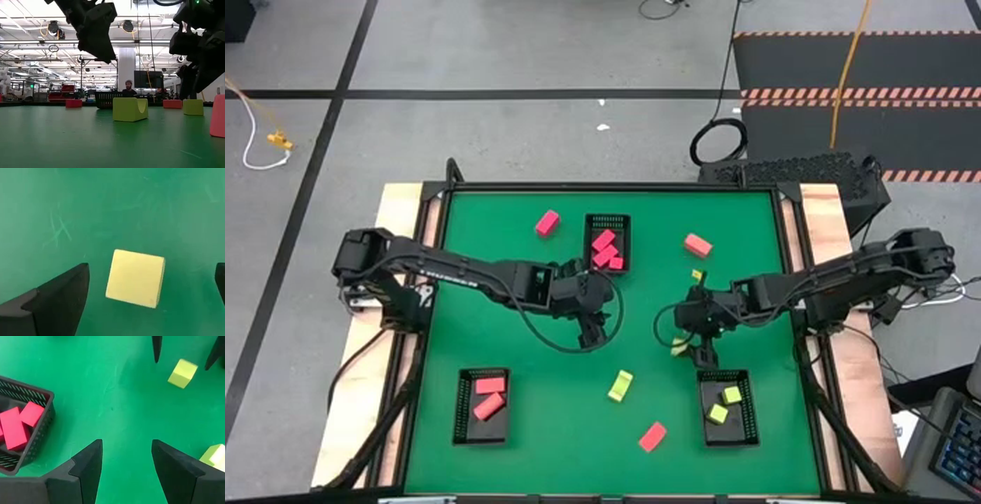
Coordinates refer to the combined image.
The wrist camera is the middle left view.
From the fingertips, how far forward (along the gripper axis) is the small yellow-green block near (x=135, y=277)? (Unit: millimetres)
13
